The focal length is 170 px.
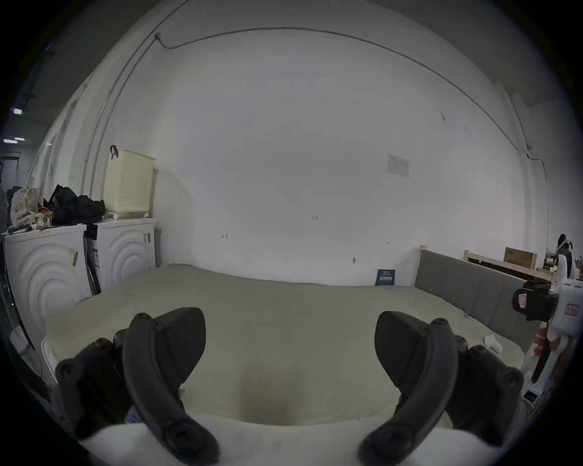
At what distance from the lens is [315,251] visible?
1.231 meters

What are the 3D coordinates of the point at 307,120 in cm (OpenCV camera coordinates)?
(11.7, -86.9, 114.2)

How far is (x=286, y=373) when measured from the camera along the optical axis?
1.307 ft

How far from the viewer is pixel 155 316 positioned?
0.501 meters

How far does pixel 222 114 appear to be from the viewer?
112.1 cm

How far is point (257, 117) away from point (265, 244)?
0.989m

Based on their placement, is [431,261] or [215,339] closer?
[215,339]

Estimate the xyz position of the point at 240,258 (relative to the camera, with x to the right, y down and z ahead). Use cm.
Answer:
(-37.6, 18.7, 122.9)

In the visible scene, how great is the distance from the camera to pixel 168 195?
1186 mm

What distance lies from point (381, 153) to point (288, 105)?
83.7cm

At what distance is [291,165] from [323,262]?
29.23 inches

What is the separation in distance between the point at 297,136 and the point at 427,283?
4.870ft

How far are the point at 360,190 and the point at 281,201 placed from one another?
0.592 meters

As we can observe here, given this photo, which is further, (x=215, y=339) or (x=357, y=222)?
(x=357, y=222)

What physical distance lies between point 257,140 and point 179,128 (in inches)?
30.14

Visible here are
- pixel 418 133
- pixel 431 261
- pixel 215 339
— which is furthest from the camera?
pixel 418 133

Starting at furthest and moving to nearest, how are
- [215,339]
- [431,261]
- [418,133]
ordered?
[418,133] → [431,261] → [215,339]

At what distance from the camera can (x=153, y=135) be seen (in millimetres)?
1118

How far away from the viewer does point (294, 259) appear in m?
1.232

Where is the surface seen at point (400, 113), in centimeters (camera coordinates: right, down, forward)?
(100.2, -111.5, 112.8)

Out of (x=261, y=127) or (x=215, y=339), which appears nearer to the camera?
(x=215, y=339)

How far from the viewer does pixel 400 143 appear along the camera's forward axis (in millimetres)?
1161

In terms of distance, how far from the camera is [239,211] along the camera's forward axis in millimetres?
1203
